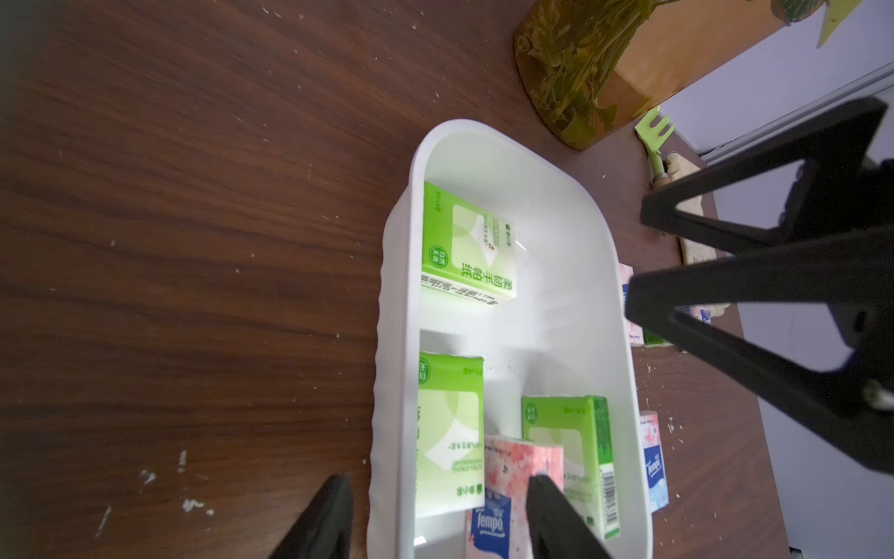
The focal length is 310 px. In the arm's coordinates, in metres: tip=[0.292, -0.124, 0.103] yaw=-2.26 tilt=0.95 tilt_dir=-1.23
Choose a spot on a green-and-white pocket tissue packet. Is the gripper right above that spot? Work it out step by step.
Green-and-white pocket tissue packet: at (451, 377)
Spot straight below the gripper: (411, 470)
Offset right in the picture ≈ 0.040 m
Offset up in the picture ≈ 0.034 m
Picture right, in the arm's axes = (cos(yaw), sin(yaw)) = (cos(-2.26), sin(-2.26)) = (-0.636, -0.772)
Picture up, in the arm's axes = (-sin(yaw), cos(yaw)) = (0.772, -0.636)
Move = offset right × picture right + offset up × picture up = 0.040 × (-0.636, -0.772) + 0.034 × (0.772, -0.636) = (0.001, -0.053) m
Goal = tip + move = (0.292, -0.124) + (0.001, -0.053) = (0.293, -0.177) m
Distance to move = √(0.001² + (-0.053)²) = 0.053 m
Lined up (within 0.02 m)? 0.053 ≥ 0.02, so no
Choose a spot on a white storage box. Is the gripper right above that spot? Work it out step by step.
White storage box: at (551, 344)
Spot straight below the gripper: (411, 470)
Offset right in the picture ≈ 0.146 m
Offset up in the picture ≈ 0.063 m
Picture right, in the arm's axes = (cos(yaw), sin(yaw)) = (cos(-2.26), sin(-2.26)) = (-0.636, -0.772)
Picture up, in the arm's axes = (-sin(yaw), cos(yaw)) = (0.772, -0.636)
Move = offset right × picture right + offset up × picture up = 0.146 × (-0.636, -0.772) + 0.063 × (0.772, -0.636) = (-0.044, -0.153) m
Goal = tip + move = (0.292, -0.124) + (-0.044, -0.153) = (0.248, -0.277) m
Distance to move = √((-0.044)² + (-0.153)²) = 0.159 m
Lined up (within 0.02 m)? 0.159 ≥ 0.02, so no
